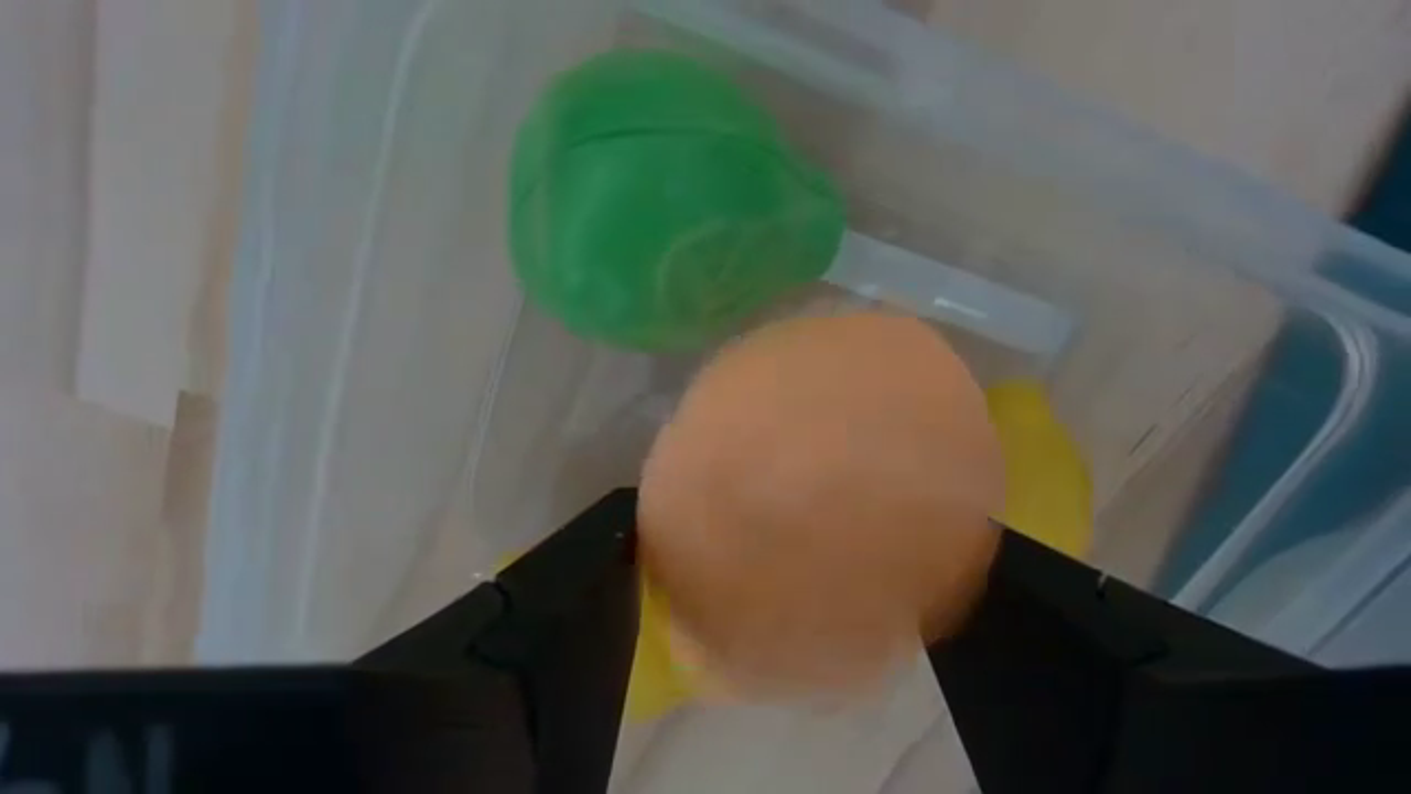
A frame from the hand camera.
1. In the real world, how wide is the round peach-coloured toy fruit?
The real-world width of the round peach-coloured toy fruit is close to 1.7 inches.
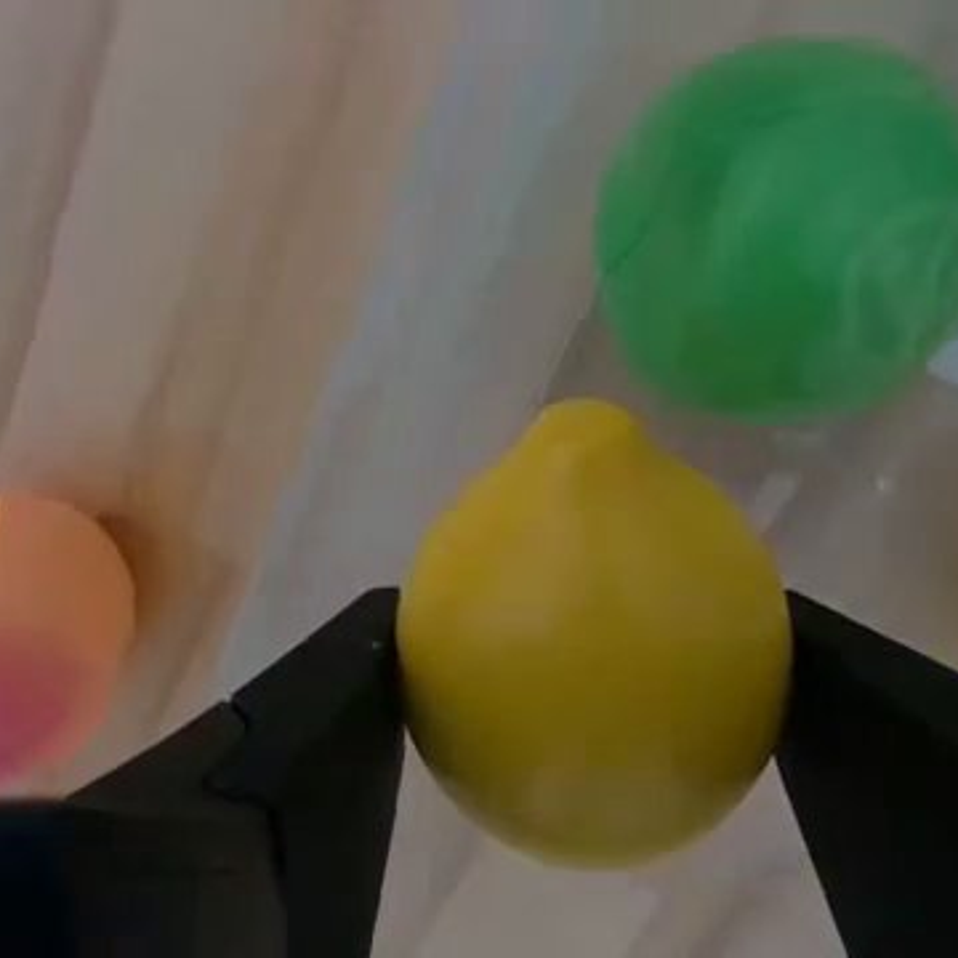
2. In the real world, how wide is the yellow lemon at pixel (592, 602)?
The real-world width of the yellow lemon at pixel (592, 602) is close to 1.6 inches.
